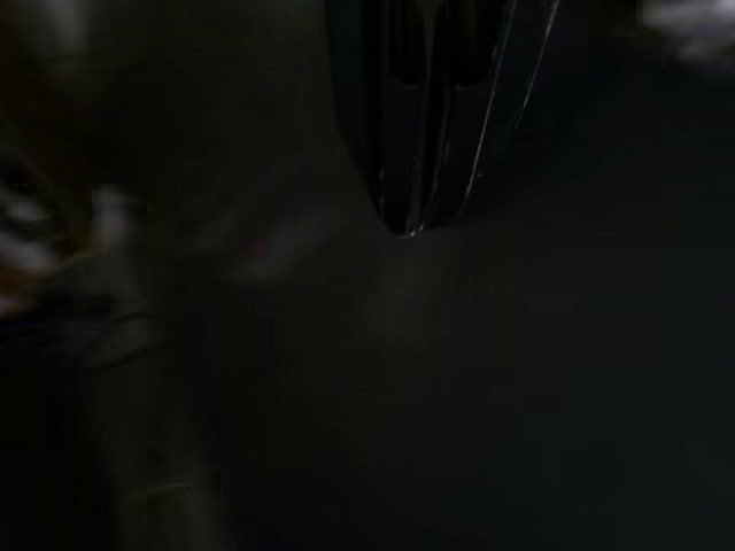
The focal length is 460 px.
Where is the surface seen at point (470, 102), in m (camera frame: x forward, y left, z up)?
(0.073, -0.016, 0.029)

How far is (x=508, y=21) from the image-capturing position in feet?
0.210

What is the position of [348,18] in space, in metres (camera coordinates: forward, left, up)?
(0.065, 0.003, 0.038)

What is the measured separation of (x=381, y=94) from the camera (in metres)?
0.072

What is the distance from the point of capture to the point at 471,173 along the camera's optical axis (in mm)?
87

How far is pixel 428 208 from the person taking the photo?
0.310ft

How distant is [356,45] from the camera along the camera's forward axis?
0.067 m

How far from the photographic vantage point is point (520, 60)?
0.226ft

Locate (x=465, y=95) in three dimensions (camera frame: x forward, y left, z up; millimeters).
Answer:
(72, -15, 30)

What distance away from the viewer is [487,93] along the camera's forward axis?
0.236 feet

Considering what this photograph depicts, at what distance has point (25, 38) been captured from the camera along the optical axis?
0.842 meters

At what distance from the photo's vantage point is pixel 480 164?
0.085 meters
